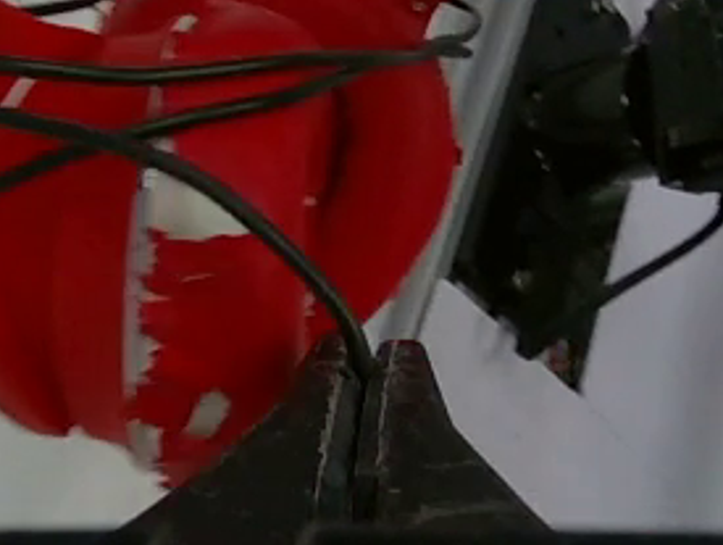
> Point (x=658, y=53) vs point (x=282, y=9), which is nearer the lens?
Point (x=282, y=9), it seems.
> What distance separates point (x=708, y=106) from the camera?
I'd estimate 0.408 m.
> distance from camera to point (x=377, y=111)?
Point (x=377, y=111) sits about 0.206 m away.
